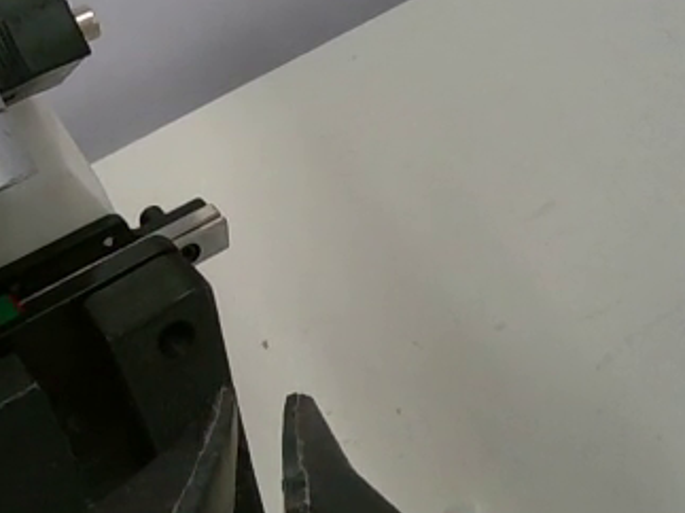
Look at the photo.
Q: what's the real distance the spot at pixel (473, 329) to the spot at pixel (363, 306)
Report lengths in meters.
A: approximately 0.075 m
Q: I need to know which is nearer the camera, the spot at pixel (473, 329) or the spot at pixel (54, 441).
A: the spot at pixel (54, 441)
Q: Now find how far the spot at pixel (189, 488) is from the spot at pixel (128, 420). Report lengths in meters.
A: approximately 0.071 m
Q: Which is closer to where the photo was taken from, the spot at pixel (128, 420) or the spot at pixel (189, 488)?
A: the spot at pixel (189, 488)
